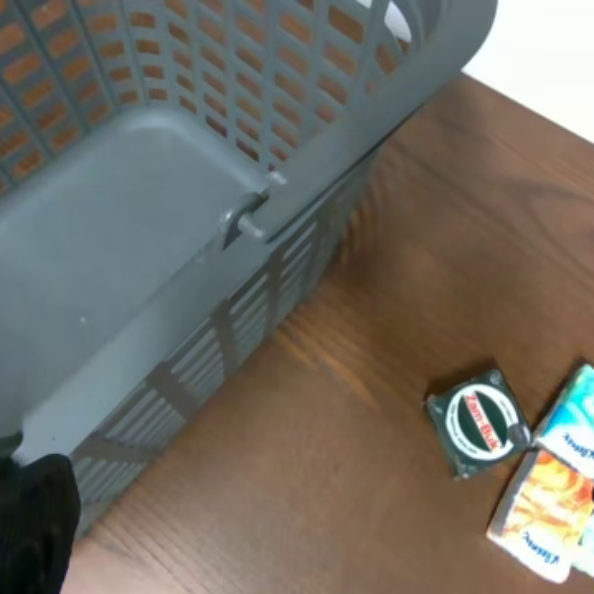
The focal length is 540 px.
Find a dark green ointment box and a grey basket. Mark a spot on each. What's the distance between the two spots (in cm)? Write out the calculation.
Dark green ointment box: pixel (477, 414), depth ≈ 40.1 cm
Grey basket: pixel (150, 132), depth ≈ 46.8 cm
Gap across the image ≈ 35.4 cm
Depth gap = 46.8 − 40.1 = 6.7 cm
Straight-line distance = √(gap across the image² + depth gap²) = √(35.4² + 6.7²) = 36.0 cm
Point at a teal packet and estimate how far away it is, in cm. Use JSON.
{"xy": [583, 429], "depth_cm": 39.7}
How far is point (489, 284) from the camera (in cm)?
46.9
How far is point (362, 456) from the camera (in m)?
0.406
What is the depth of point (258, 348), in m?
0.430
